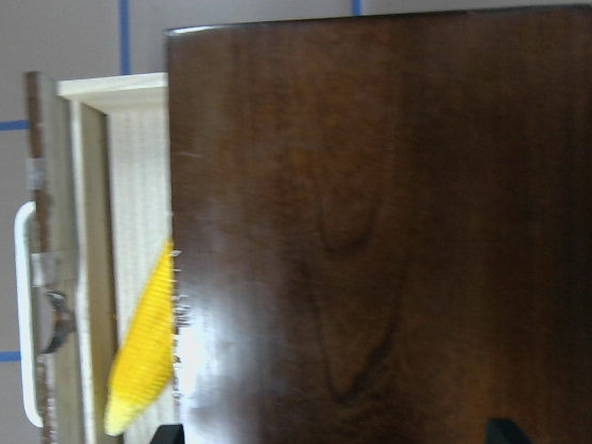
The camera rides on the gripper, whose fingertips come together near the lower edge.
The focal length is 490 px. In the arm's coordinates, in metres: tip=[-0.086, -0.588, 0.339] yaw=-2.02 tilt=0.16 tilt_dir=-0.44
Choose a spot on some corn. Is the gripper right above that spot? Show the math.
Corn: pixel (140, 375)
Where the gripper would land: (316, 362)
Gap right in the picture ≈ -0.126 m
Gap up in the picture ≈ -0.019 m
Picture right, in the arm's axes = (cos(yaw), sin(yaw)) = (cos(-2.02), sin(-2.02)) = (-0.434, -0.901)
Picture up, in the arm's axes = (-sin(yaw), cos(yaw)) = (0.901, -0.434)
Move = gap right × picture right + gap up × picture up = -0.126 × (-0.434, -0.901) + (-0.019) × (0.901, -0.434) = (0.038, 0.122) m
Goal = tip + move = (-0.086, -0.588) + (0.038, 0.122) = (-0.048, -0.466) m
Length of the move = √(0.038² + 0.122²) = 0.128 m
Lined up (within 0.02 m)? 0.128 ≥ 0.02, so no
